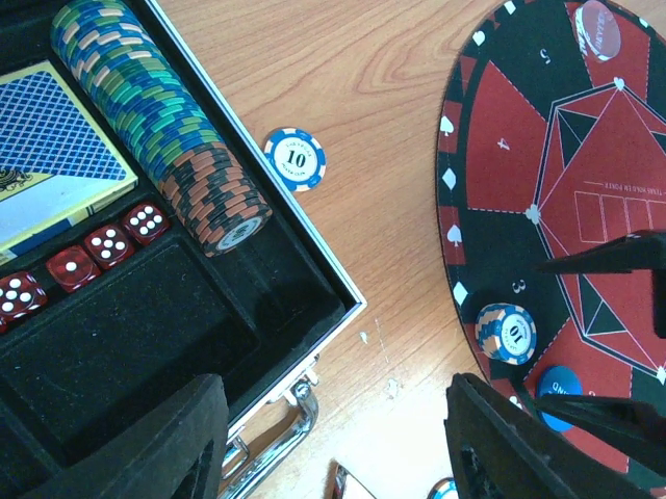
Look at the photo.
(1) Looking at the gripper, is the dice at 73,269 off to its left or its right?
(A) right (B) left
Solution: B
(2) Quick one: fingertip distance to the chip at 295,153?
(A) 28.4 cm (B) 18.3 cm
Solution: B
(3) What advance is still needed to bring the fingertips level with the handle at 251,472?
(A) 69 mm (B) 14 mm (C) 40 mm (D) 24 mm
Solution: A
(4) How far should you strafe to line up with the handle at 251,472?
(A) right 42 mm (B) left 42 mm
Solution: B
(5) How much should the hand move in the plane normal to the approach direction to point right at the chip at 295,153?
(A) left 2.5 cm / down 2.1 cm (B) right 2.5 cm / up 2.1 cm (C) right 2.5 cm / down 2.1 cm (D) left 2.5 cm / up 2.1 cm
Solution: D
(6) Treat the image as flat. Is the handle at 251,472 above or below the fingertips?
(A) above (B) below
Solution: B
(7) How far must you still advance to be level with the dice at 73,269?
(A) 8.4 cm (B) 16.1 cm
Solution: A
